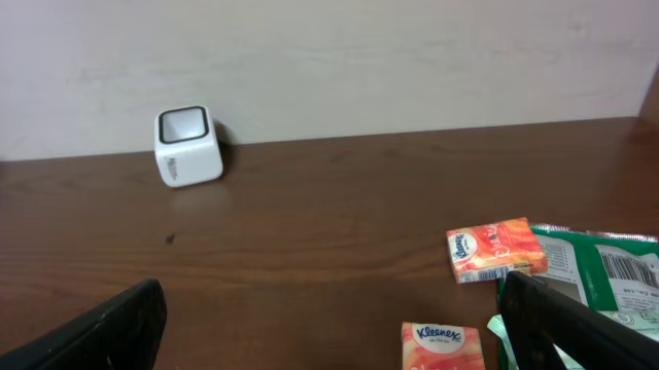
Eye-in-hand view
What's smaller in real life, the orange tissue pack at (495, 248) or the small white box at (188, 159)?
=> orange tissue pack
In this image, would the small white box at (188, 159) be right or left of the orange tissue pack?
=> left
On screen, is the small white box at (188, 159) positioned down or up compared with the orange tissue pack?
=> up
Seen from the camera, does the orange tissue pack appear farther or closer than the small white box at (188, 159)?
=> closer
